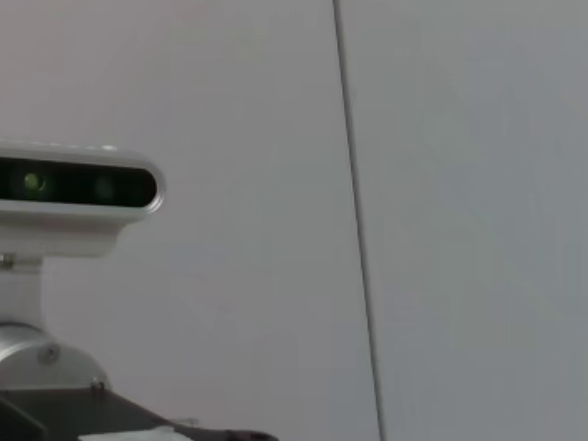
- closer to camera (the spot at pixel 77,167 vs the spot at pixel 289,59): The spot at pixel 77,167
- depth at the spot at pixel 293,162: 79.0 centimeters
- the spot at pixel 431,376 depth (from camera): 82.8 centimeters
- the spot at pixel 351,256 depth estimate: 80.7 centimeters
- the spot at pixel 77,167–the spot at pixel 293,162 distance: 37.1 centimeters
